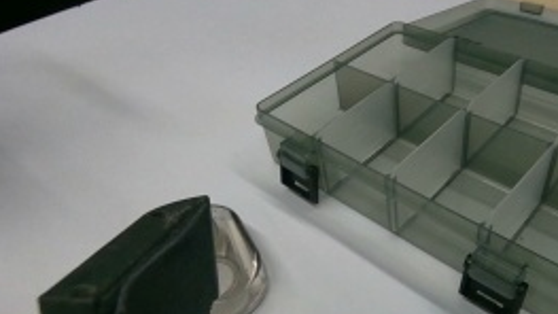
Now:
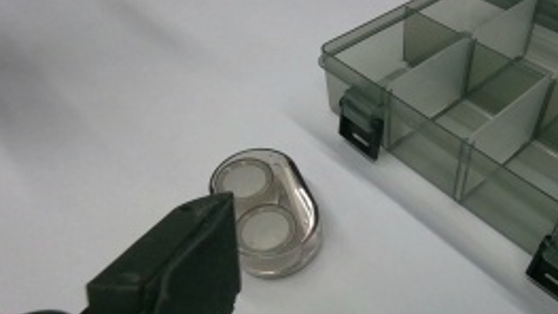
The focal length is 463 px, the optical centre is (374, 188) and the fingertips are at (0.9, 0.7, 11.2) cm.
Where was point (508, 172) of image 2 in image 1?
[426, 200]
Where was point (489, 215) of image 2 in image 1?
[425, 243]
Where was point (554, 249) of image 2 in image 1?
[477, 267]
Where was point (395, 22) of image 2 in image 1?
[326, 75]
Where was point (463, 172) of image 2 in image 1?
[393, 206]
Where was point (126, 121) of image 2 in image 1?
[86, 190]
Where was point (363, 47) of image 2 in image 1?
[298, 102]
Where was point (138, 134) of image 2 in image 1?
[97, 201]
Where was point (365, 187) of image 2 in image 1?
[309, 230]
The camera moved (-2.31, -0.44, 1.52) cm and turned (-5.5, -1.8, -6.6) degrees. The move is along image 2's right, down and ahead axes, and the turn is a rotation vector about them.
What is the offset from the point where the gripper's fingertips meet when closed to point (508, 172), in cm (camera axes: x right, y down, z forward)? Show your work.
Match in image 1: (426, 200)
Lens distortion: small
Corrected for the turn = (426, 200) rotated by (5.5, 1.8, 6.6) degrees = (442, 162)
Shift in x = 442 - 508 = -66 px
Pixels from centre = 442 - 374 = 68 px
Depth = (focal length * move right - pixels from centre * move ahead) / shift = (463 * (-2.31) - 68 * 1.52) / (-66) = (-1069.53 - 103.36) / (-66) = -1172.89 / (-66) = 17.8 cm
Right of the camera = (x - centre x) * depth / focal length = (508 - 374) * 17.8 / 463 = 5.2 cm
Down from the camera = (y - centre y) * depth / focal length = (172 - 188) * 17.8 / 463 = -0.6 cm
Offset = (right, down, depth) - fingertips = (5.2, -0.6, 17.8) - (0.9, 0.7, 11.2) = (4.3, -1.3, 6.6) cm
Between the fingers? no
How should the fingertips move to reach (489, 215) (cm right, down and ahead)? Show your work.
Match in image 1: (425, 243)
Lens distortion: small
Corrected for the turn = (425, 243) rotated by (5.5, 1.8, 6.6) degrees = (435, 205)
Shift in x = 435 - 489 = -54 px
Pixels from centre = 435 - 374 = 61 px
Depth = (focal length * move right - pixels from centre * move ahead) / shift = (463 * (-2.31) - 61 * 1.52) / (-54) = (-1069.53 - 92.72) / (-54) = -1162.25 / (-54) = 21.5 cm
Right of the camera = (x - centre x) * depth / focal length = (489 - 374) * 21.5 / 463 = 5.3 cm
Down from the camera = (y - centre y) * depth / focal length = (215 - 188) * 21.5 / 463 = 1.3 cm
Offset = (right, down, depth) - fingertips = (5.3, 1.3, 21.5) - (0.9, 0.7, 11.2) = (4.4, 0.6, 10.3) cm
Between the fingers? no
